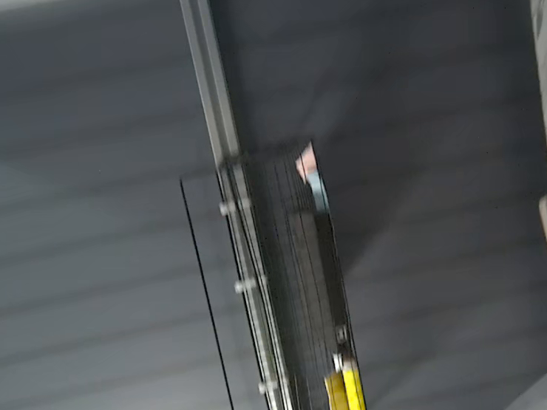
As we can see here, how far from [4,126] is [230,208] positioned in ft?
0.92

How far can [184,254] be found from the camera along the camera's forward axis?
0.64 meters

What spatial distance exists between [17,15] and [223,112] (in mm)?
254

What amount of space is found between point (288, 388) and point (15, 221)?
14.99 inches

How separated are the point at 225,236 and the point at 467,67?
0.35 meters

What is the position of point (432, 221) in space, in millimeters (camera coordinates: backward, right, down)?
(-609, 201, 20)

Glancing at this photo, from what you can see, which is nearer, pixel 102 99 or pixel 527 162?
pixel 527 162

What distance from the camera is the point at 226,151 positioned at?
0.61 metres

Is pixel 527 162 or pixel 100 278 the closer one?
pixel 527 162

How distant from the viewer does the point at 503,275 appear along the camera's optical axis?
1.976 ft

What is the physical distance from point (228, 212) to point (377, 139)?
0.648 ft

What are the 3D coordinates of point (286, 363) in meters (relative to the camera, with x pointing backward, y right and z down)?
(-0.601, 0.017, 0.184)

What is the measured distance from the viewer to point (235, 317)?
0.63m

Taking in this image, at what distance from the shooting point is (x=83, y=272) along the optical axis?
0.65 m

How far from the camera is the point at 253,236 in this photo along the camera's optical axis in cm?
60.7

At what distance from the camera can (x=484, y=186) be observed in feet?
1.98

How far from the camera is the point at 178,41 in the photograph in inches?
25.03

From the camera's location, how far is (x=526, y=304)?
600 millimetres

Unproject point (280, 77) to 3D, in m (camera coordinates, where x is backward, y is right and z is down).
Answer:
(-0.623, 0.013, -0.136)

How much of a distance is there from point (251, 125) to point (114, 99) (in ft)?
0.53
